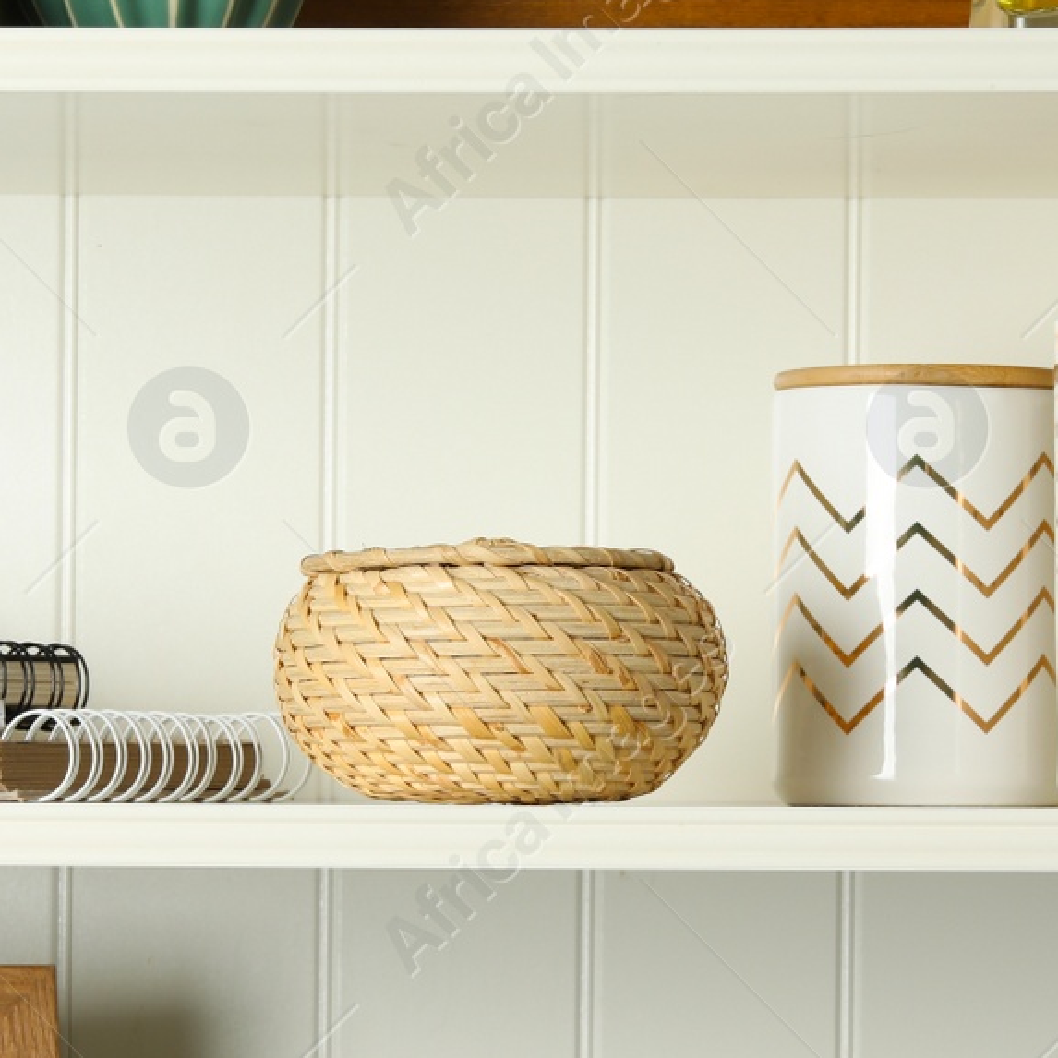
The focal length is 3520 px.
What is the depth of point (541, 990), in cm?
118.7
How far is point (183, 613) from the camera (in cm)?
118.8
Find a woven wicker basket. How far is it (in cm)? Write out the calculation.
Pixel: (499, 671)
Endpoints: (274, 671), (722, 676)
Apparent size = sqrt((722 - 274)^2 + (676 - 671)^2) = 448 px
Physical size: about 12.9 cm
Depth = focal length * physical size / apparent size = 3520 * 12.9 / 448 = 101.4 cm
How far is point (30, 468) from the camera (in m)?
1.192
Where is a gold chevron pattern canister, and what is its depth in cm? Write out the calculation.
Pixel: (914, 584)
Endpoints: (914, 366), (914, 804)
Apparent size = 804 - 366 = 438 px
Physical size: about 13.2 cm
Depth = focal length * physical size / apparent size = 3520 * 13.2 / 438 = 106.1 cm
